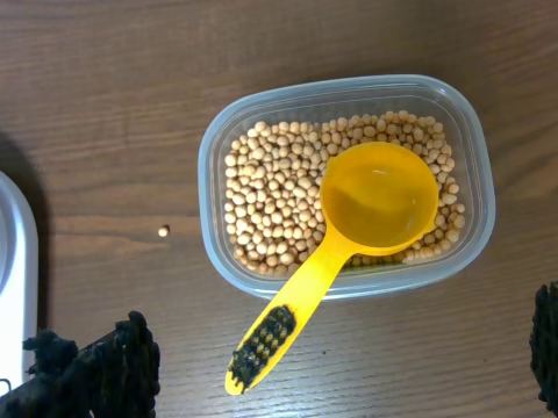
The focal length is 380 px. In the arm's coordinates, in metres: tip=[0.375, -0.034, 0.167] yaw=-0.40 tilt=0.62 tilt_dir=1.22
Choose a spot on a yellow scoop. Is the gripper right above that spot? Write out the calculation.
Yellow scoop: at (379, 193)
Going straight down, the gripper lands at: (340, 304)
Error right in the picture ≈ 0.023 m
Error up in the picture ≈ 0.066 m
Picture right, in the arm's axes = (cos(yaw), sin(yaw)) = (cos(-0.40), sin(-0.40)) = (0.921, -0.389)
Picture up, in the arm's axes = (-sin(yaw), cos(yaw)) = (0.389, 0.921)
Move = error right · picture right + error up · picture up = 0.023 · (0.921, -0.389) + 0.066 · (0.389, 0.921) = (0.047, 0.052) m
New position = tip + move = (0.375, -0.034) + (0.047, 0.052) = (0.422, 0.018) m
Length of the move = √(0.047² + 0.052²) = 0.070 m
Lined up (within 0.02 m)? 0.070 ≥ 0.02, so no
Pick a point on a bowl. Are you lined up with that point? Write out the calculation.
Bowl: at (315, 102)
Going straight down, the gripper lands at: (340, 304)
Error right in the picture ≈ -0.014 m
Error up in the picture ≈ 0.120 m
Picture right, in the arm's axes = (cos(yaw), sin(yaw)) = (cos(-0.40), sin(-0.40)) = (0.921, -0.389)
Picture up, in the arm's axes = (-sin(yaw), cos(yaw)) = (0.389, 0.921)
Move = error right · picture right + error up · picture up = -0.014 · (0.921, -0.389) + 0.120 · (0.389, 0.921) = (0.034, 0.116) m
New position = tip + move = (0.375, -0.034) + (0.034, 0.116) = (0.409, 0.082) m
Length of the move = √(0.034² + 0.116²) = 0.121 m
Lined up (within 0.02 m)? 0.121 ≥ 0.02, so no
